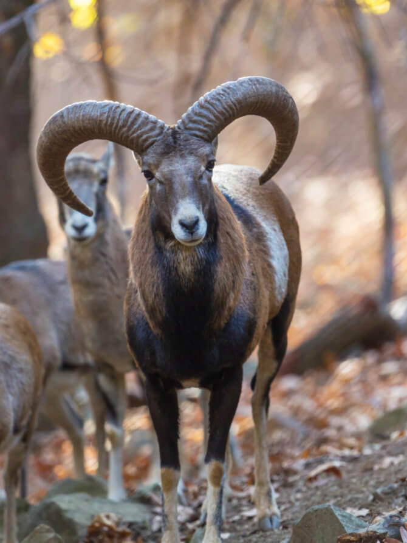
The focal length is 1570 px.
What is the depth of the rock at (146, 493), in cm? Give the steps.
Edges: (131, 495), (161, 495)
Physical size ≈ 27.4 cm
Size in the image = 161 - 131 = 30 px
Depth = focal length × physical size / size in the image = 1570 × 27.4 / 30 = 1433.9 cm
